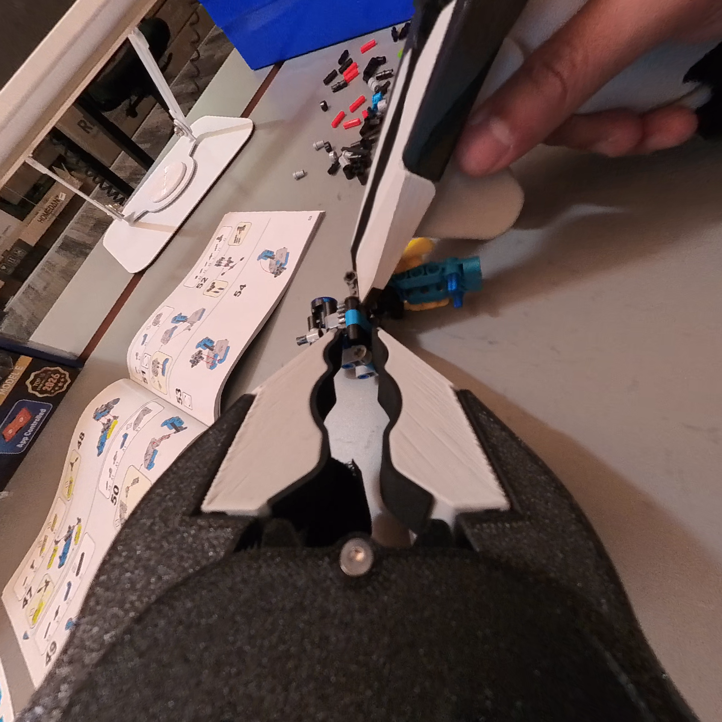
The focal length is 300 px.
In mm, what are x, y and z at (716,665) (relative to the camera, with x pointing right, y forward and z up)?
(105, 89, -90)

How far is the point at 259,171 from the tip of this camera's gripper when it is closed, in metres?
0.259

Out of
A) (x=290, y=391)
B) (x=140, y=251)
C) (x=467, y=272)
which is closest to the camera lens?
(x=290, y=391)

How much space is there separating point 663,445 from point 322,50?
0.480m

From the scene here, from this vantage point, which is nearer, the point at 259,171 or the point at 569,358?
the point at 569,358

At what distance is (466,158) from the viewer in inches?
4.11

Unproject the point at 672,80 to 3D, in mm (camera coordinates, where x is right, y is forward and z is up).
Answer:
(109, 106, 98)

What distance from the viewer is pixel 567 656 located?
41 mm

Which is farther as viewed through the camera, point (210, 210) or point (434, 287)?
point (210, 210)

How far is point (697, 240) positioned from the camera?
129mm

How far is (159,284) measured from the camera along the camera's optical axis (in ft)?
1.025

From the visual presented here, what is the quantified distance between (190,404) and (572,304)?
0.782ft

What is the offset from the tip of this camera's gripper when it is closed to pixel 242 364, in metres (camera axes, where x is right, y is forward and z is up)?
(-0.086, 0.067, -0.017)

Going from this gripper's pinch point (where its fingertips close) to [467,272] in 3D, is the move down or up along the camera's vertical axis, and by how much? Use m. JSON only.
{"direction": "up", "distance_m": 0.026}

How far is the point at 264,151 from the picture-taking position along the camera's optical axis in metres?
0.319

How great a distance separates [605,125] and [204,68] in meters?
3.759

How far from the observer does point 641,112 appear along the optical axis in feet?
0.380

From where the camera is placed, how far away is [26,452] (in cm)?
29.8

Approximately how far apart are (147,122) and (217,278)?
3.722 m

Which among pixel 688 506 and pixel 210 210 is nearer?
pixel 688 506

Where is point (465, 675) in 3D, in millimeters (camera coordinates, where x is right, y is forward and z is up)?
(14, 40, -41)

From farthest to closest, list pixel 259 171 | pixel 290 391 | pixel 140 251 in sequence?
1. pixel 140 251
2. pixel 259 171
3. pixel 290 391

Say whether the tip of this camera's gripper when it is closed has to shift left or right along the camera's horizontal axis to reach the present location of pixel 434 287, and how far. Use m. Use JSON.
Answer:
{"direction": "right", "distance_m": 0.036}

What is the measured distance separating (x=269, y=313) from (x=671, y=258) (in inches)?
8.65

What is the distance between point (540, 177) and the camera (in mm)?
172

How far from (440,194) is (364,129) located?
7.25 inches

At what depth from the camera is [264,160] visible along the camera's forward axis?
314 mm
